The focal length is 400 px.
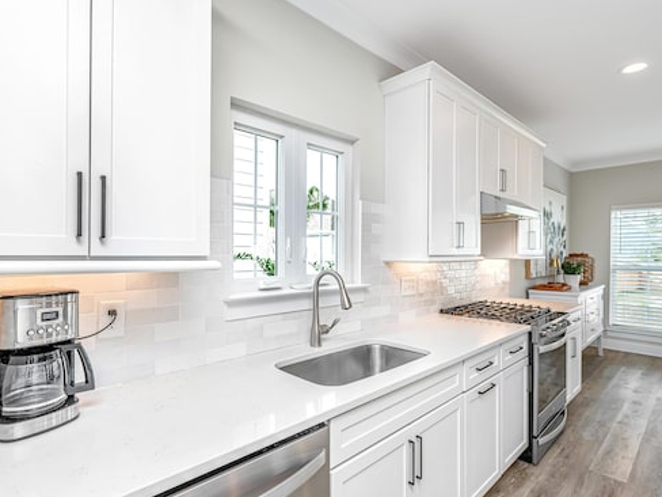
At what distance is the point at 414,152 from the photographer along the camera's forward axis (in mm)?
2449

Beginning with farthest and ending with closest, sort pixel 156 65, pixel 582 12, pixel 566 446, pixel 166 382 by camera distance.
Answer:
pixel 566 446, pixel 582 12, pixel 166 382, pixel 156 65

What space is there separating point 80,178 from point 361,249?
1617mm

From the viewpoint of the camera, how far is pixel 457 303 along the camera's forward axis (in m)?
3.32

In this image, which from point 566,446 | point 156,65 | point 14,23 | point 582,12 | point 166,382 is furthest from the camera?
point 566,446

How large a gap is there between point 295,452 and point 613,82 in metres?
3.61

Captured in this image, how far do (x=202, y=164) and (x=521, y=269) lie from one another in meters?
4.24

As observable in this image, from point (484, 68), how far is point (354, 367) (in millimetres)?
2285

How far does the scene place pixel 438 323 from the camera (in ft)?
8.66

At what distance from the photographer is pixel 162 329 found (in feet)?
4.89

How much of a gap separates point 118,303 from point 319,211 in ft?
3.85

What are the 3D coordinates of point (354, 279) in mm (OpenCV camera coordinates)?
(134, 180, 2364)

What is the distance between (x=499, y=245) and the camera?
3614mm

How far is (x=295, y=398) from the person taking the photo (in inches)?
50.8

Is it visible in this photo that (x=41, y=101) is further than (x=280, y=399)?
No

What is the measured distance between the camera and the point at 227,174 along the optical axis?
1.71 metres

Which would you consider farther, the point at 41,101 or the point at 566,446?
the point at 566,446

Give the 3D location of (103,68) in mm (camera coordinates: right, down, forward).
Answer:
(-608, -480, 1044)

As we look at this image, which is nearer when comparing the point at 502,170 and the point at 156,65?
the point at 156,65

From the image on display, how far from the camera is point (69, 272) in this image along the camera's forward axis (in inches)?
38.6

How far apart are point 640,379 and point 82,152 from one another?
5.49 m

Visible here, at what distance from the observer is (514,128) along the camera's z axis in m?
3.27

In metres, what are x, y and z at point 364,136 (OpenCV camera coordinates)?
(0.19, -0.66, 2.41)
